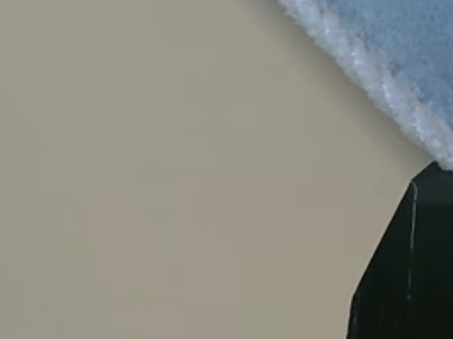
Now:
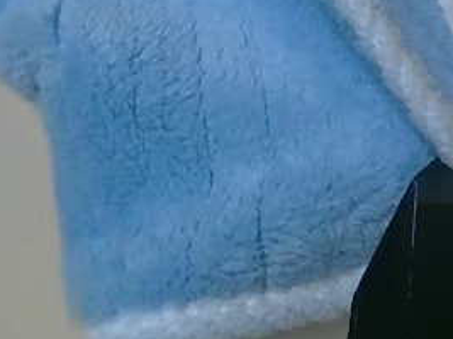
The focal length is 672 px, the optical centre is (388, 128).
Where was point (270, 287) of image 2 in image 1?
out of view
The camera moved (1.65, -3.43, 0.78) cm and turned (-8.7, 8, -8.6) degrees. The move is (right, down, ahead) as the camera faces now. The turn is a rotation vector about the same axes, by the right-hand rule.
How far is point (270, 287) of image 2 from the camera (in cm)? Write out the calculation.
In image 1: out of view, so can't triangulate
Depth by eye ≈ 13.4 cm
